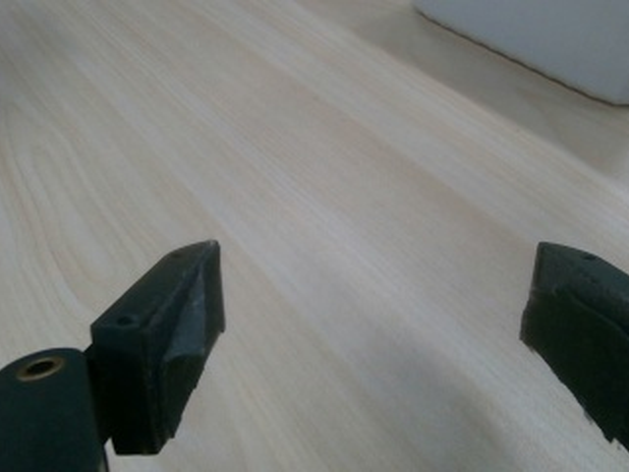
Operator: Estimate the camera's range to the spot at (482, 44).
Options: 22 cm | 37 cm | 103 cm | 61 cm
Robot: 22 cm
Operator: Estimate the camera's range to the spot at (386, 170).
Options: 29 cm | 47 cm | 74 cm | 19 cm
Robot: 19 cm
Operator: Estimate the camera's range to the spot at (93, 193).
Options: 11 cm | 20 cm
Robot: 20 cm
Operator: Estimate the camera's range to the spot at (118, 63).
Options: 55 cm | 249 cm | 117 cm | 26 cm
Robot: 26 cm
